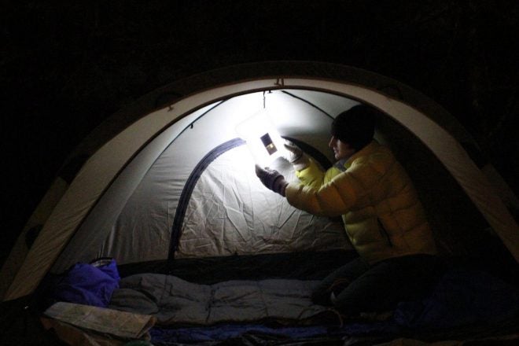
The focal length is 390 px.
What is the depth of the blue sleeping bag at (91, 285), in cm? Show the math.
Edges: (57, 283), (119, 283)
Physical size ≈ 34.5 cm
Apparent size = 119 − 57 = 62 px
Distance from the camera = focal length × physical size / apparent size = 390 × 34.5 / 62 = 217.0 cm
